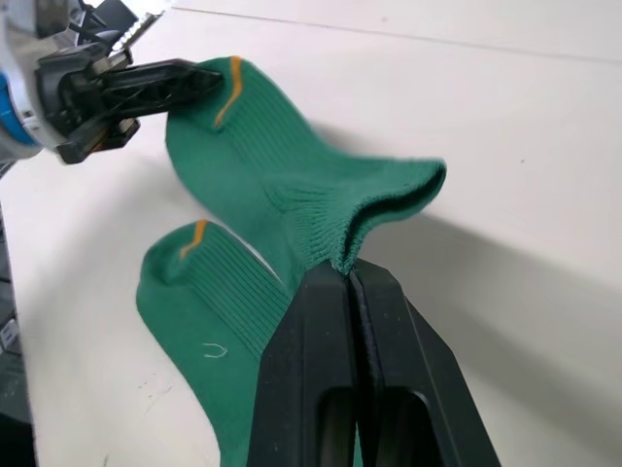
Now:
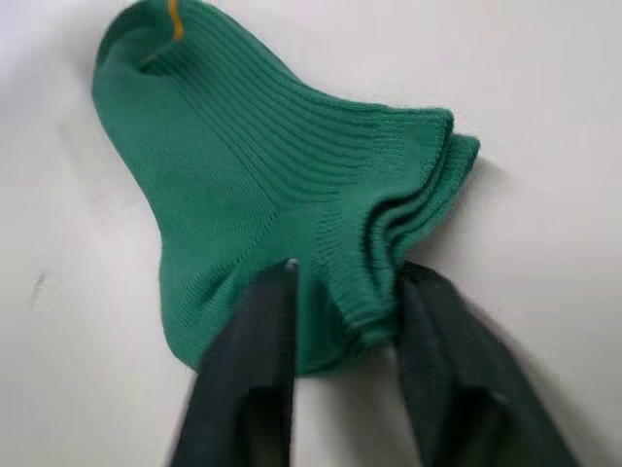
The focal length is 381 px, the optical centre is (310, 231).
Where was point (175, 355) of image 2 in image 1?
out of view
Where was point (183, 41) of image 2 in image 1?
[197, 256]
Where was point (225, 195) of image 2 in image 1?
[245, 380]
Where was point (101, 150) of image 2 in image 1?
[144, 337]
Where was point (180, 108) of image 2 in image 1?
[202, 309]
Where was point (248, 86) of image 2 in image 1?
[248, 292]
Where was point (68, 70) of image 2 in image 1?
[105, 264]
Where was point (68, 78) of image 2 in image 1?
[106, 271]
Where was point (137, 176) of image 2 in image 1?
[179, 368]
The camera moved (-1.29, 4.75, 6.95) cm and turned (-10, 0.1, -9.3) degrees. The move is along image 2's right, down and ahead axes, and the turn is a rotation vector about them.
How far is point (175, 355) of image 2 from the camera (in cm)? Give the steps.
Match in image 1: out of view, so can't triangulate
Depth ~ 11.3 cm
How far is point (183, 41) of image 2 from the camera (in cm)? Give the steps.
Match in image 1: (197, 256)
Lens distortion: small
Corrected for the turn = (197, 256) rotated by (10, -0.1, 9.3) degrees = (198, 171)
Parallax in y = 171 - 41 = 130 px
Pixels from centre = 171 - 231 = -60 px
Depth = (focal length * move down - pixels from centre * move ahead) / parallax = (381 * 4.75 - (-60) * 6.95) / 130 = (1809.75 - (-417)) / 130 = 2226.75 / 130 = 17.1 cm
